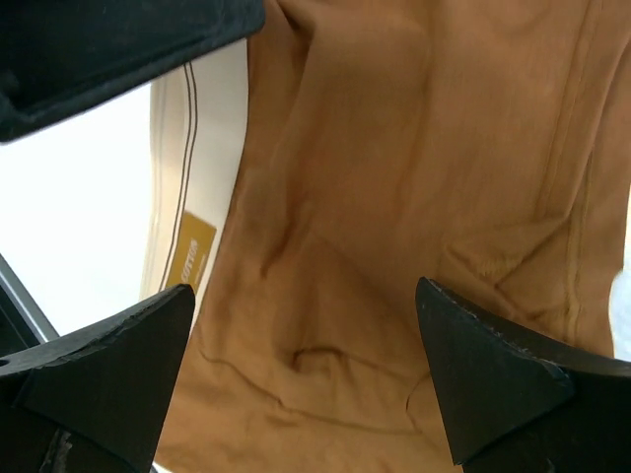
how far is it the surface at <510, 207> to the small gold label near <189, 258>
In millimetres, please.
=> 170 mm
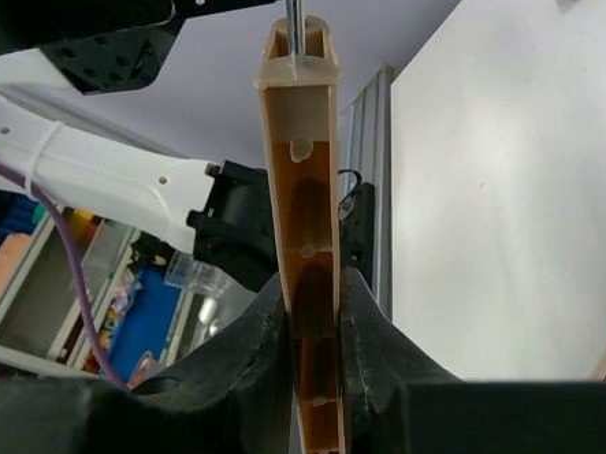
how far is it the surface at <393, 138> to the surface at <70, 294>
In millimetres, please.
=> 1230 mm
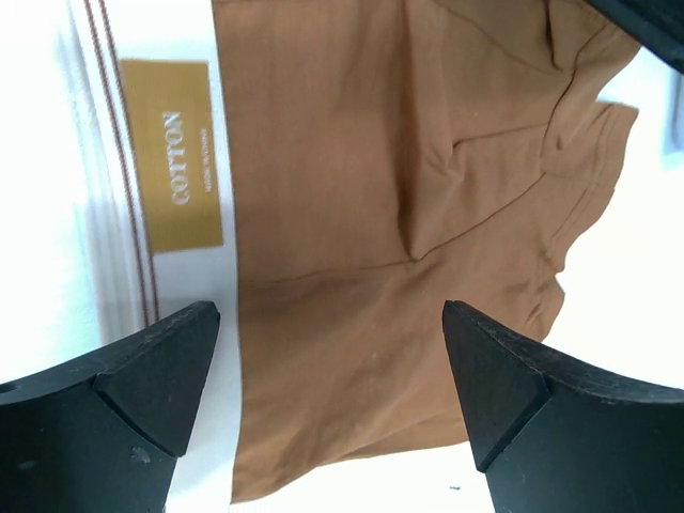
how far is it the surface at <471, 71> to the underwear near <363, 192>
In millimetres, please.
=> 63 mm
